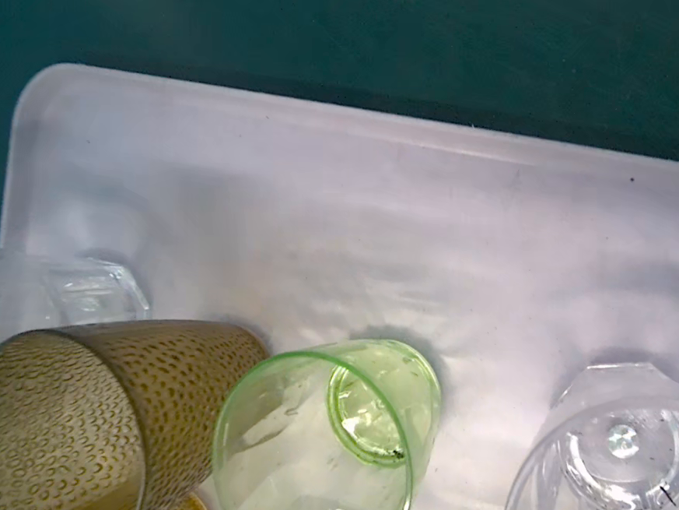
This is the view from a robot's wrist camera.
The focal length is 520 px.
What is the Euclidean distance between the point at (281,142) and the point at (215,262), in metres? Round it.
0.07 m
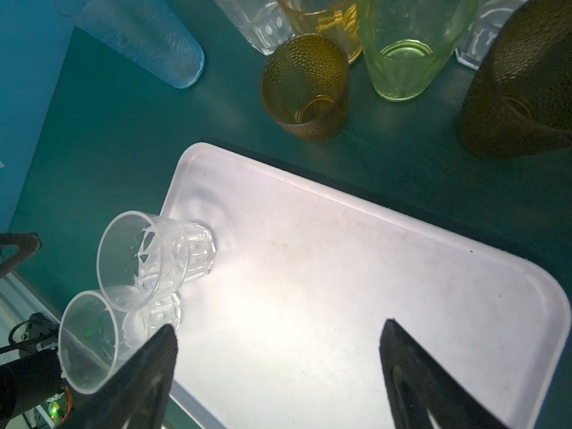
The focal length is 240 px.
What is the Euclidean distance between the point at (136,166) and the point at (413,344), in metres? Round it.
0.38 m
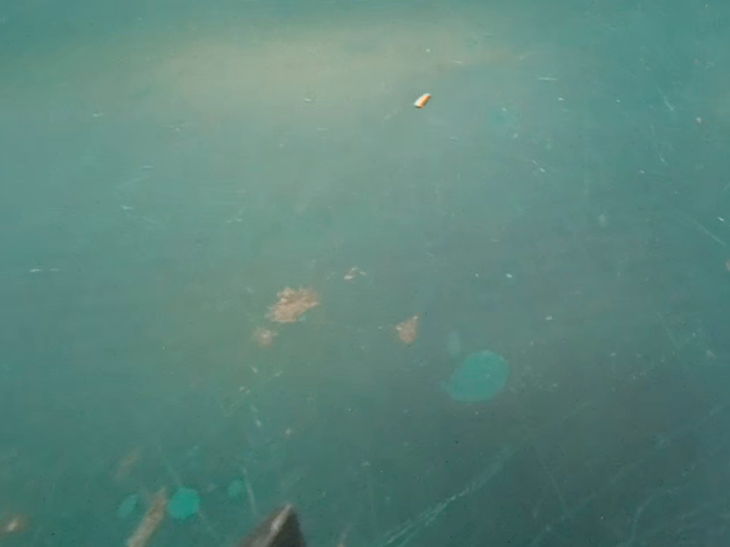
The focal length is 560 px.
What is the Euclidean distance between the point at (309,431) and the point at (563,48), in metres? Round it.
0.19 m
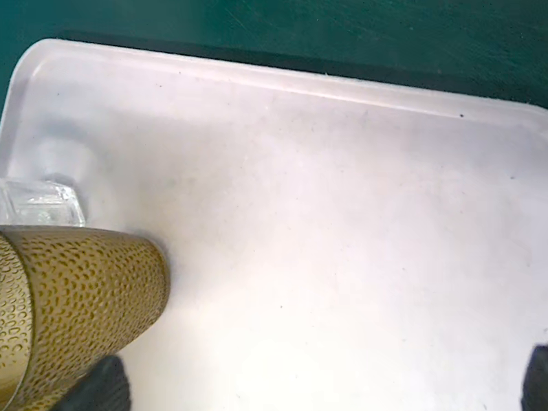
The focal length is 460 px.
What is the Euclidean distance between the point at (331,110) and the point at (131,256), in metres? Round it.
0.13 m
